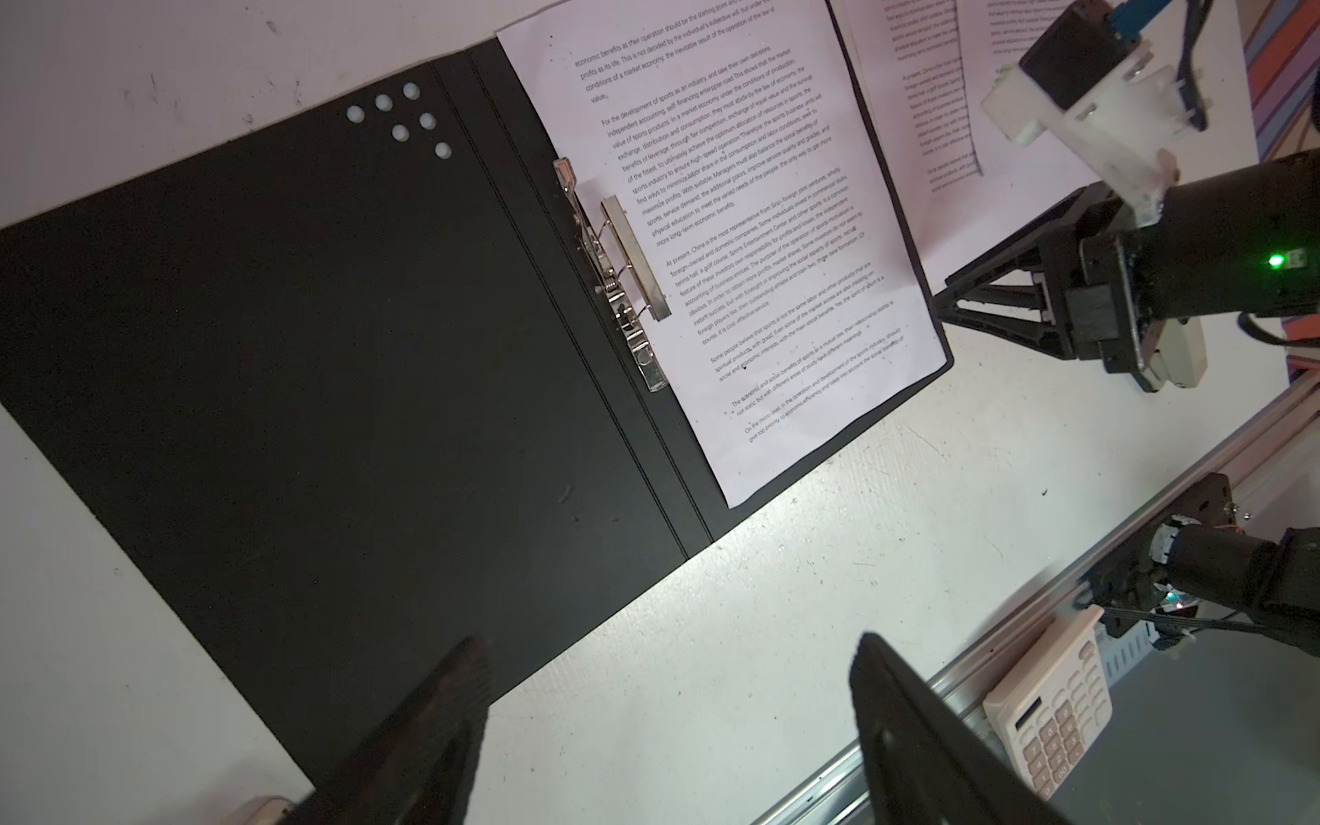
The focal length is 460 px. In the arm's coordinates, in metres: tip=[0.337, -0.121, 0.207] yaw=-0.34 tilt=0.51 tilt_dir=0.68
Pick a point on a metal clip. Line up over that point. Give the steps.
Metal clip: pixel (628, 279)
Spot straight below the gripper: (567, 484)
Gap right in the image: about 0.038 m
Gap up in the image: about 0.115 m
Image right, in the arm's axes = (cos(yaw), sin(yaw)) = (cos(-0.34), sin(-0.34)) = (0.943, -0.333)
Image up, in the arm's axes = (-sin(yaw), cos(yaw)) = (0.333, 0.943)
Move = gap right * image right + gap up * image up = 0.038 * (0.943, -0.333) + 0.115 * (0.333, 0.943) = (0.074, 0.096) m
New position = tip + move = (0.337, -0.121) + (0.074, 0.096) = (0.411, -0.025) m
Length of the move = sqrt(0.074^2 + 0.096^2) = 0.121 m
Lined up to begin with (within 0.02 m)? 0.121 >= 0.02, so no
